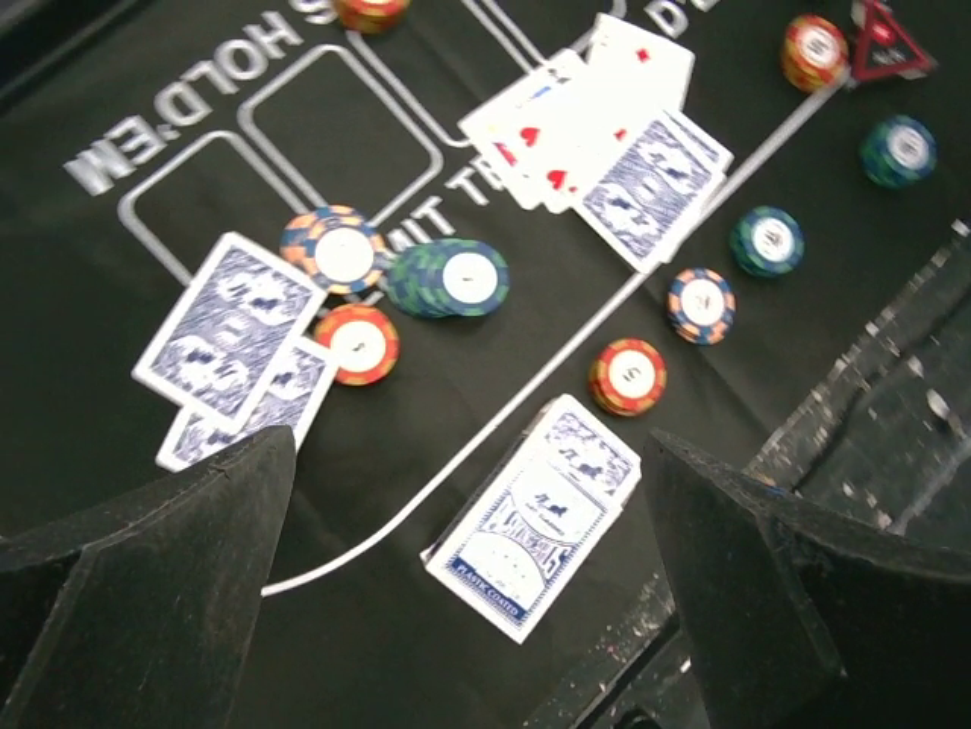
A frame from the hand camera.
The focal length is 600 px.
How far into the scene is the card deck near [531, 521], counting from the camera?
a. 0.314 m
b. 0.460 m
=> a
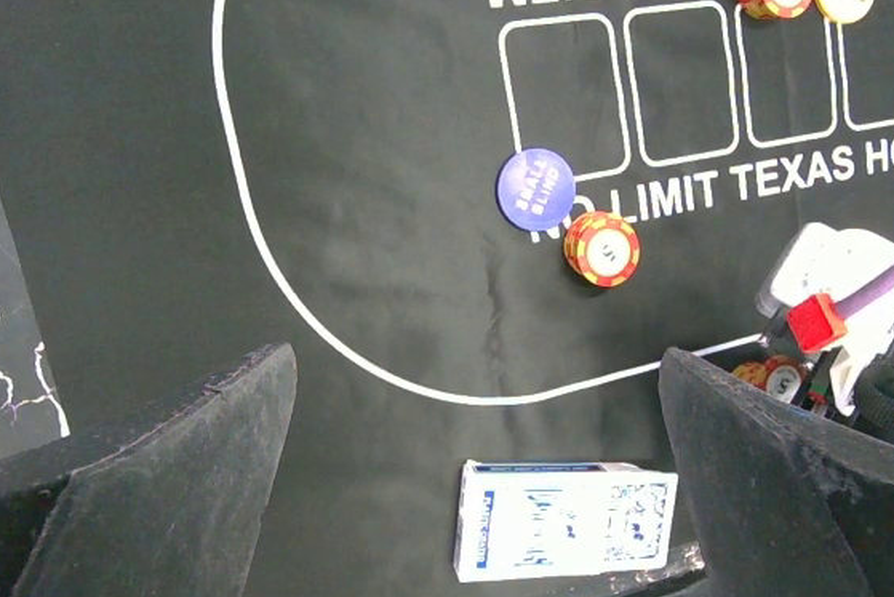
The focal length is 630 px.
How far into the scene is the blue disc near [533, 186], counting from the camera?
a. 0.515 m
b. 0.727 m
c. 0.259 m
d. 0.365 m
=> d
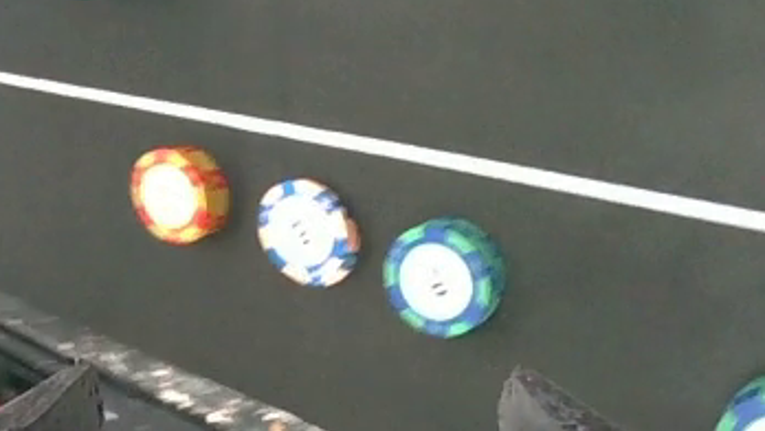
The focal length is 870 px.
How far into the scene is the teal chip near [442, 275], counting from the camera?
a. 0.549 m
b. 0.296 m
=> b
